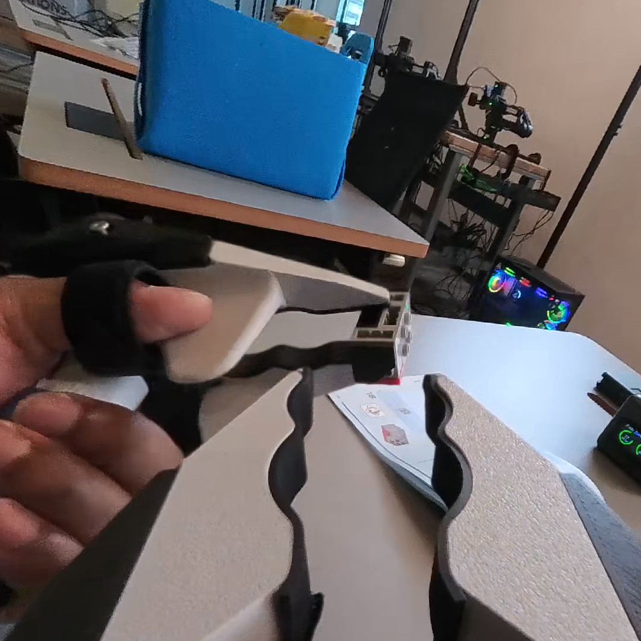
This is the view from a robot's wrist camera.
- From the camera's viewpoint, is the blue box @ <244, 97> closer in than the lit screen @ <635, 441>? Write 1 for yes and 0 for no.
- 0
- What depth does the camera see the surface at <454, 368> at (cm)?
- Roughly 46.2 cm.
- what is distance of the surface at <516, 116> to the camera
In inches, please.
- Estimated at 103.8 in.
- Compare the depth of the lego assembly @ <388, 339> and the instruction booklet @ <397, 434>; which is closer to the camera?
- The closer one is the lego assembly.
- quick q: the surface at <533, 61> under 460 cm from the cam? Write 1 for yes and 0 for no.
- 1
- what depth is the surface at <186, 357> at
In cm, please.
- It's 15.5 cm away.
